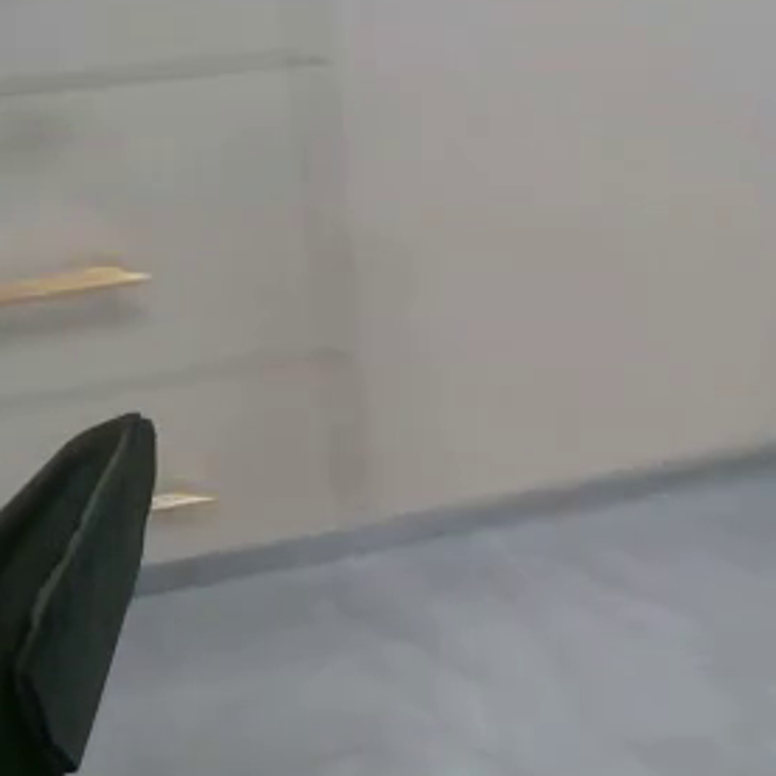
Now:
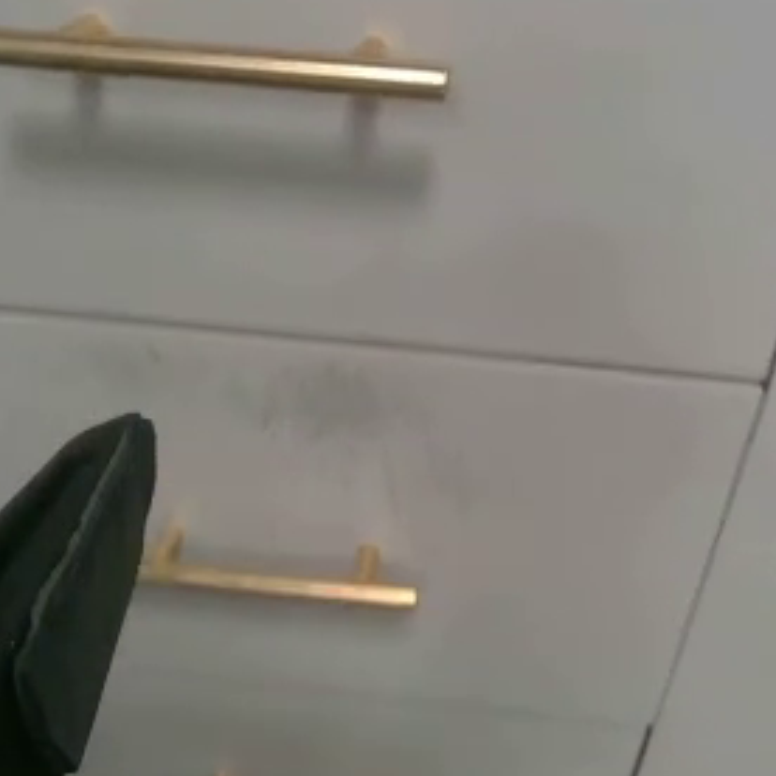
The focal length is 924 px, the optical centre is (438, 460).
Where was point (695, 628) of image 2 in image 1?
[334, 268]
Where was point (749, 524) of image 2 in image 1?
[338, 175]
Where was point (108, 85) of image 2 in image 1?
out of view
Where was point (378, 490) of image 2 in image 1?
[73, 207]
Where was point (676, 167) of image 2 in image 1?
out of view
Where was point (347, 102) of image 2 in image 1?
out of view
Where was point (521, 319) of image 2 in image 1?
[128, 47]
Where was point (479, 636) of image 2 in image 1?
[187, 314]
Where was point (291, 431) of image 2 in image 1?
out of view
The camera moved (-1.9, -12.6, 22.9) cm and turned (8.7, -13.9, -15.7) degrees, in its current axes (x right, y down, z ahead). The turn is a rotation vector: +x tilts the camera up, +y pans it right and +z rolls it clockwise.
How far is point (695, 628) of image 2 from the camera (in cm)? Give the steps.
Same point in image 1: (334, 268)
Lens distortion: small
Corrected for the turn = (334, 268) rotated by (-8.7, 13.9, 15.7) degrees = (593, 419)
Disparity in y = 419 - 628 = -209 px
Pixels from centre = 419 - 460 = -41 px
Depth = (focal length * move down - pixels from centre * move ahead) / disparity = (924 * (-12.6) - (-41) * 22.9) / (-209) = (-11642.4 - (-938.9)) / (-209) = -10703.5 / (-209) = 51.2 cm
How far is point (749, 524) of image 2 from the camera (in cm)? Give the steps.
Same point in image 1: (338, 175)
Lens distortion: small
Corrected for the turn = (338, 175) rotated by (-8.7, 13.9, 15.7) degrees = (621, 334)
Disparity in y = 334 - 524 = -190 px
Pixels from centre = 334 - 460 = -126 px
Depth = (focal length * move down - pixels from centre * move ahead) / disparity = (924 * (-12.6) - (-126) * 22.9) / (-190) = (-11642.4 - (-2885.4)) / (-190) = -8757 / (-190) = 46.1 cm
